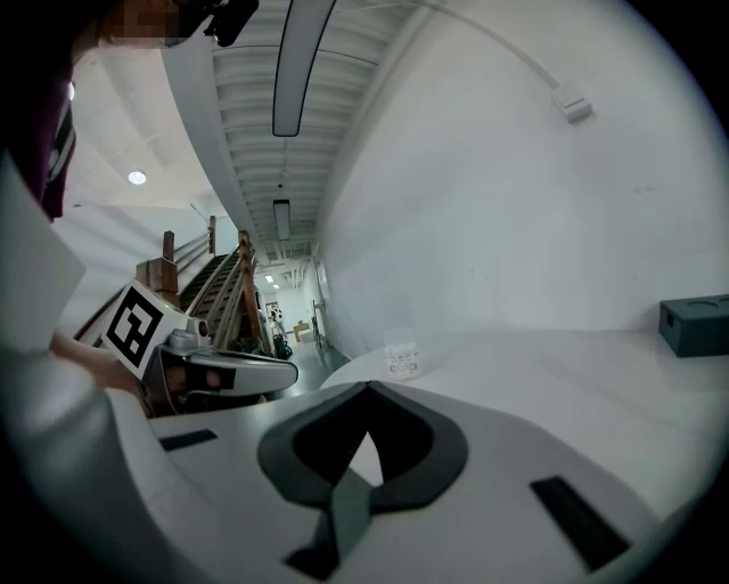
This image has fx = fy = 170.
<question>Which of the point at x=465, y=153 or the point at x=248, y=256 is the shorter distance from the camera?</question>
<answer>point at x=465, y=153</answer>
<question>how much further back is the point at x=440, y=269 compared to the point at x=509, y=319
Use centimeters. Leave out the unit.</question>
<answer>26</answer>
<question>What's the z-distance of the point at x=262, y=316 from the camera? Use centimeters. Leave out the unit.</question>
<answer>271</answer>
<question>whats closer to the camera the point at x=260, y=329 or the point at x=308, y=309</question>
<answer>point at x=260, y=329</answer>
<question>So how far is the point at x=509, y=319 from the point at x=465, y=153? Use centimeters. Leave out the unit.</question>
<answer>62</answer>
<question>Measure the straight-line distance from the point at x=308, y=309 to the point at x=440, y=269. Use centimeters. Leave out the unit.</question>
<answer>374</answer>
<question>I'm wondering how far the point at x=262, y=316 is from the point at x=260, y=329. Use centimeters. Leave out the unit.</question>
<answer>42</answer>
